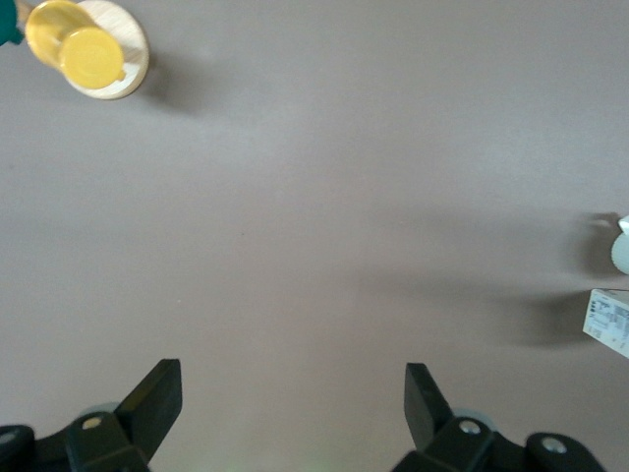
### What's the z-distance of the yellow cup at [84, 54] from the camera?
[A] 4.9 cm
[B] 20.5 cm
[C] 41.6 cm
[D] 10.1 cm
C

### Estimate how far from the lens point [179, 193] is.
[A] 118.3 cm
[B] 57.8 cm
B

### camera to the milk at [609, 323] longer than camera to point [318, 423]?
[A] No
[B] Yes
A

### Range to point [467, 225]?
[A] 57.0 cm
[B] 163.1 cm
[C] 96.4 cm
A

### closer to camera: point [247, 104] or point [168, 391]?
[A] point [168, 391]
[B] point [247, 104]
A

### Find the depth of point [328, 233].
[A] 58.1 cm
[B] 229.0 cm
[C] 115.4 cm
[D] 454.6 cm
A

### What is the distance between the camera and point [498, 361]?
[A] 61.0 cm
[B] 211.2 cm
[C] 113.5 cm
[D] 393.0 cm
A

